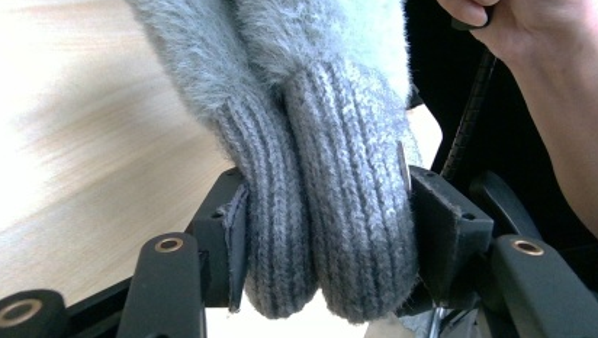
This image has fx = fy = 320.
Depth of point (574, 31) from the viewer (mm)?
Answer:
It's about 187 mm away.
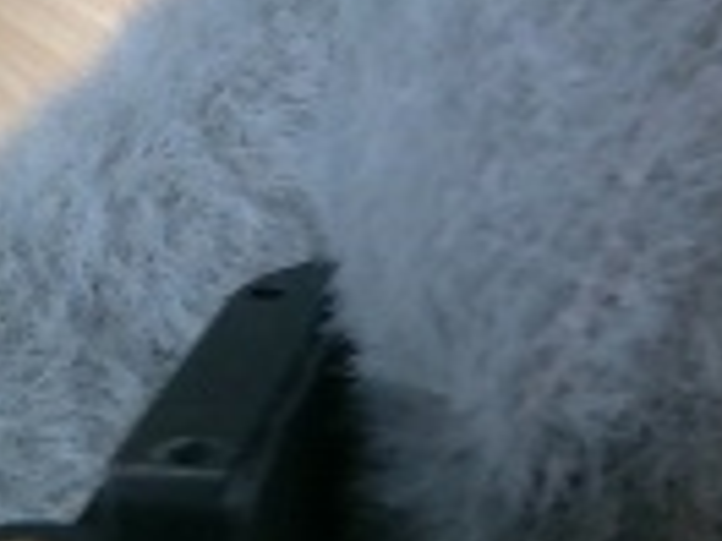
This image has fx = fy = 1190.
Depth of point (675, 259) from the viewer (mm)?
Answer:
It's about 79 mm away.
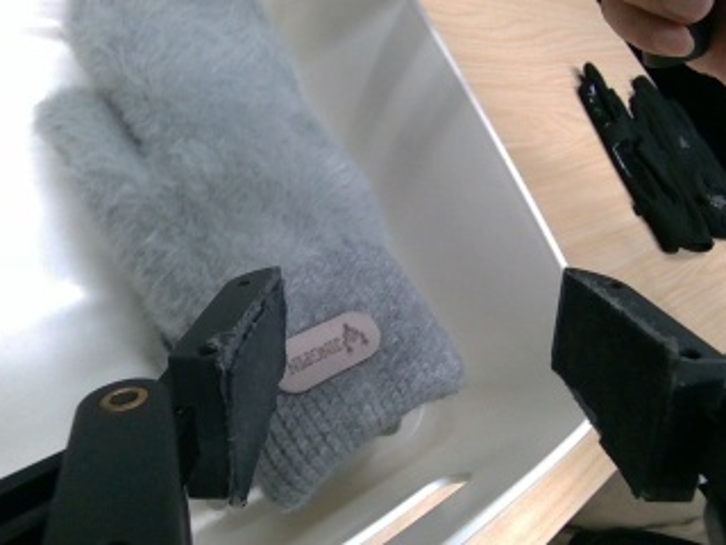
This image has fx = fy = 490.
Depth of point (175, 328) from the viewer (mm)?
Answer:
It's about 154 mm away.
